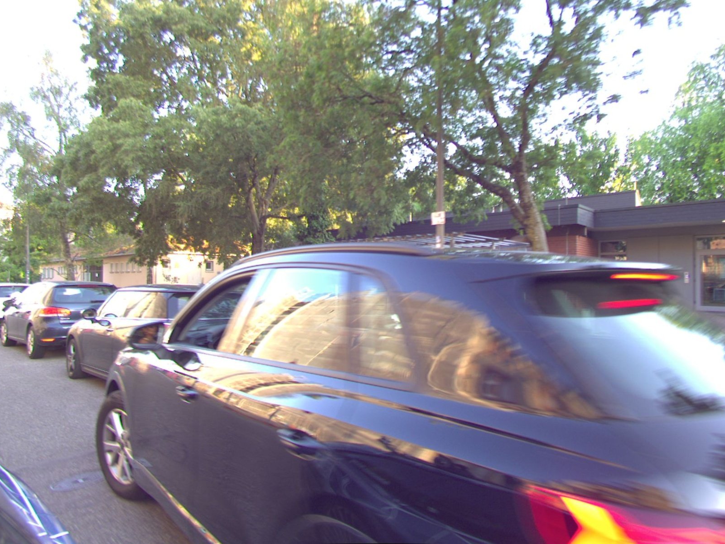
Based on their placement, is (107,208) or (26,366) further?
(107,208)

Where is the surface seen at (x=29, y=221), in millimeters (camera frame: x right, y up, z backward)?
(-19371, 2829, -26127)

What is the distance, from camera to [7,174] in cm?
2725

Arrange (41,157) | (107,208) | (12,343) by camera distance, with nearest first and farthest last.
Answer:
(12,343), (107,208), (41,157)

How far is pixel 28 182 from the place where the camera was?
25.1 meters

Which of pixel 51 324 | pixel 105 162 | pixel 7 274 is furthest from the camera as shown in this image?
pixel 7 274

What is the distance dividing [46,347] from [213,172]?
606 cm

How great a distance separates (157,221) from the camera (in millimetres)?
16423

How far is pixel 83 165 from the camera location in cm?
1598

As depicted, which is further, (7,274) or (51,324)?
(7,274)

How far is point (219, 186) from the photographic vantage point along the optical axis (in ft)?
42.4

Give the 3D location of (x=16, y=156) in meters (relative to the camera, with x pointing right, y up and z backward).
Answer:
(-22.41, 7.11, -29.14)

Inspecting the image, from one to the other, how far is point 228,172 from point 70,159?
19.6 feet

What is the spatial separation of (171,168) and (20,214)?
1604 cm

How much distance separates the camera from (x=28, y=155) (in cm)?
2535

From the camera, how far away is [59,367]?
783 centimetres

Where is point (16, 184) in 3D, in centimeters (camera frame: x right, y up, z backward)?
(-2104, 506, -2736)

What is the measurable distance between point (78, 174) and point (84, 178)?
644 mm

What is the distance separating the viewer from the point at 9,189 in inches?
1105

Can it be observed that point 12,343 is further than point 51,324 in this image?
Yes

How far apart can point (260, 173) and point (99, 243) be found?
71.9 feet

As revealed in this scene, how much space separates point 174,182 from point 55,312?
26.0ft

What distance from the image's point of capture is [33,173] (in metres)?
26.0
